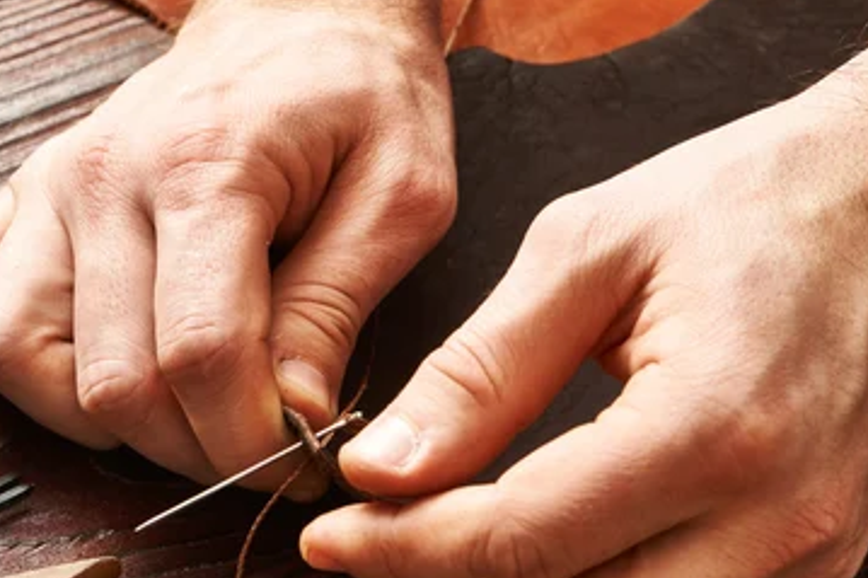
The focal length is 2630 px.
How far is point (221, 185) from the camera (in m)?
0.599
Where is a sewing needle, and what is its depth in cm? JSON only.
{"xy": [250, 470], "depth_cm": 56.7}
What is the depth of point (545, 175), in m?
0.685
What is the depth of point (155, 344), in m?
0.591
